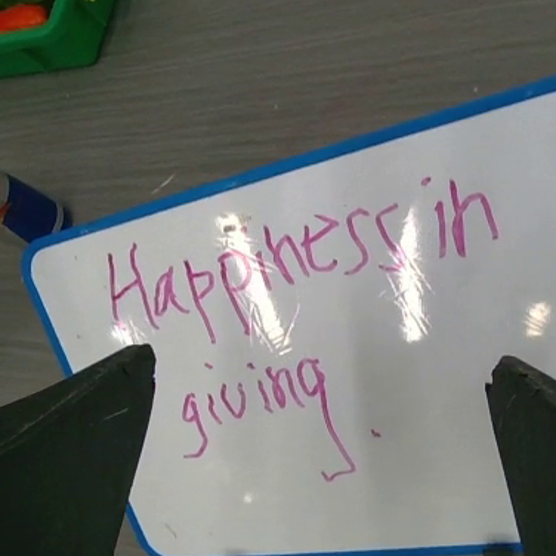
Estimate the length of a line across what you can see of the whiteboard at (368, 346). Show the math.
Real span ~ 20.9 cm
Edge pixels: (308, 154), (433, 554)
Span in pixels = sqrt((433 - 308)**2 + (554 - 154)**2) = 419 px
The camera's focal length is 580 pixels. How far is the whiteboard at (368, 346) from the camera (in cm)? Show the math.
Depth = focal length * real span / span in pixels = 580 * 20.9 / 419 = 28.9 cm
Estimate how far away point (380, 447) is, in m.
0.286
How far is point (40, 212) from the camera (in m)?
0.473
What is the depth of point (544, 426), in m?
0.112
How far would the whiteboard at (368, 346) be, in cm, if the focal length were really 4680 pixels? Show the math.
Depth = focal length * real span / span in pixels = 4680 * 20.9 / 419 = 233.4 cm
